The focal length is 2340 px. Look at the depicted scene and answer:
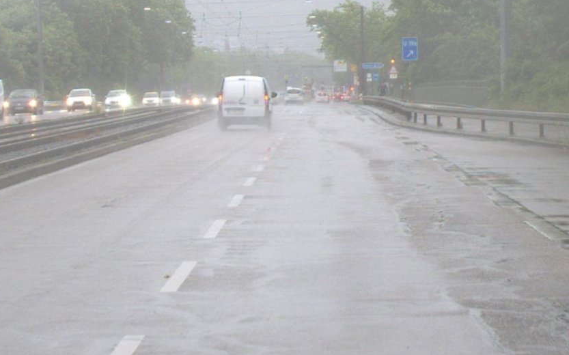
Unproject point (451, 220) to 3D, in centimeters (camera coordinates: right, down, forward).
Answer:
(184, 48, 2587)

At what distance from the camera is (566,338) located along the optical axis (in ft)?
45.8

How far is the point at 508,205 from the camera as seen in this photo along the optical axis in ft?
94.6

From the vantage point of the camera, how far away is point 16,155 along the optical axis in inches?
1404

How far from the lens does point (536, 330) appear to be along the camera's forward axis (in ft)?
47.6

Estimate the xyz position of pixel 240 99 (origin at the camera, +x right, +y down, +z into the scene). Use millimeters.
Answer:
(-1409, -2517, 75970)

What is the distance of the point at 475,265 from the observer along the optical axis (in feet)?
64.0

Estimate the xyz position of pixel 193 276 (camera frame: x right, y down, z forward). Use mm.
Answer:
(-716, 773, 18476)

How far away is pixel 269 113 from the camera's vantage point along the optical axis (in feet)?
249

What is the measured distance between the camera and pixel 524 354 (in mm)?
13158

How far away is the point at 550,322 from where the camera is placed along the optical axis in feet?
49.2

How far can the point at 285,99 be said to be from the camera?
7594 centimetres
